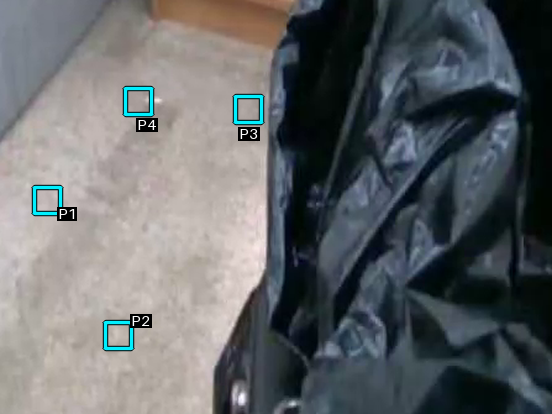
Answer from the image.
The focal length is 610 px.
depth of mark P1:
660 mm
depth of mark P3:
844 mm
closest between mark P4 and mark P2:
mark P2
